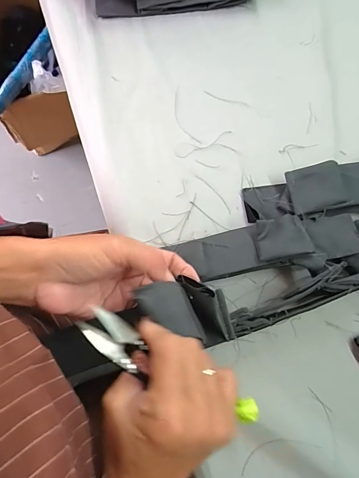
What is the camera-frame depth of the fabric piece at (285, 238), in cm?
32.0
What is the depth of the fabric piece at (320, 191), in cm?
34.2
